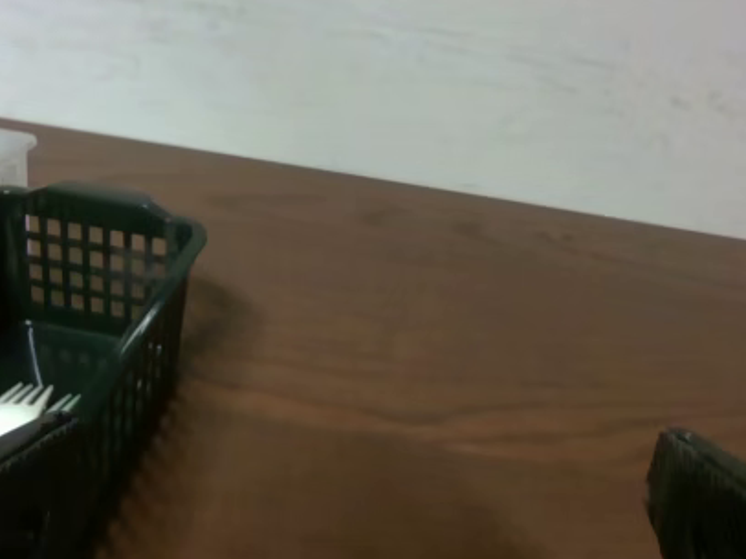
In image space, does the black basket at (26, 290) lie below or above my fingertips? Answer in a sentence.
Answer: In the frame, the black basket at (26, 290) is above the fingertips.
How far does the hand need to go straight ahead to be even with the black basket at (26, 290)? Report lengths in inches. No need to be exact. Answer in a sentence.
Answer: To be level with the black basket at (26, 290), the gripper must still advance 9 inches.
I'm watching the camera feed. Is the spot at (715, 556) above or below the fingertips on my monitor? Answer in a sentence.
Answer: The spot at (715, 556) appears below the fingertips in the frame.
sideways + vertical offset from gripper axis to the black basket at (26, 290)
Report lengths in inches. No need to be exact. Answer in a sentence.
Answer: Aligning the claw with the black basket at (26, 290) in the gripper frame takes 8 inches to the left and 4 inches down.
